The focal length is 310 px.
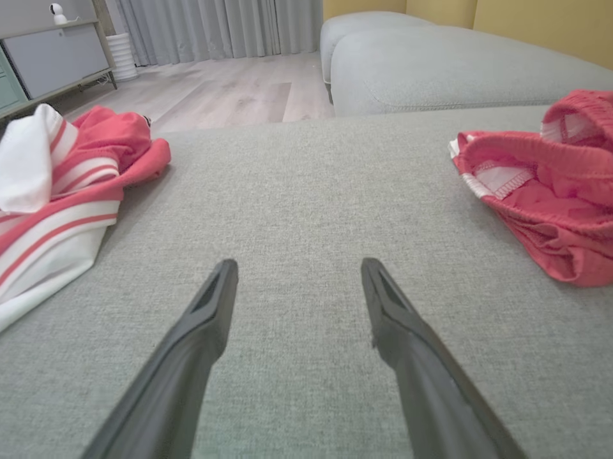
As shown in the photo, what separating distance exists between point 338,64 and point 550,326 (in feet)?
4.124

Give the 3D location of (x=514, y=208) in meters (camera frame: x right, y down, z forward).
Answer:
(0.118, -0.012, 0.179)

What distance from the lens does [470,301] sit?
0.513 ft

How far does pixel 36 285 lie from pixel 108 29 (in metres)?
3.363

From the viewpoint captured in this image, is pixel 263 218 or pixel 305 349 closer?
pixel 305 349

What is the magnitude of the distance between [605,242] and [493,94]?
1.688ft

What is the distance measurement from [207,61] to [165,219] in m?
3.706

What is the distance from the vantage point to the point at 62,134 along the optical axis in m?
0.236

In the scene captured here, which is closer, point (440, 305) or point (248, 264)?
point (440, 305)

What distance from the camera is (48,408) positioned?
131 mm

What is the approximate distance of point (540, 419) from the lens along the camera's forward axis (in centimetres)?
11.7

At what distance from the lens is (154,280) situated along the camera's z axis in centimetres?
18.4

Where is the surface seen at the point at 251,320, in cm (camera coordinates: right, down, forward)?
(-2.8, 4.7, 15.8)

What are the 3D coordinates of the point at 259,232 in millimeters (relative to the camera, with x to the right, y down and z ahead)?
(-31, 2, 209)

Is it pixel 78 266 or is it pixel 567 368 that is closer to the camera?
pixel 567 368

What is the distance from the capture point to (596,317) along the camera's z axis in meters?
0.145

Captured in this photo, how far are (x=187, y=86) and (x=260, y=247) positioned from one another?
104.12 inches

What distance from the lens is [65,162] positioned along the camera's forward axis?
0.750 feet

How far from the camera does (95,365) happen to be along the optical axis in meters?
0.146

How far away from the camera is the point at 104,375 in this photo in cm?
14.1

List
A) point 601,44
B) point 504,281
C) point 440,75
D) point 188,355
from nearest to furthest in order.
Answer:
point 188,355 < point 504,281 < point 440,75 < point 601,44

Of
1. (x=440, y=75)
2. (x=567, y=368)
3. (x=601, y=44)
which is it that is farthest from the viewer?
(x=601, y=44)

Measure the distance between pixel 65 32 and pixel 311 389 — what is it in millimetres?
2811
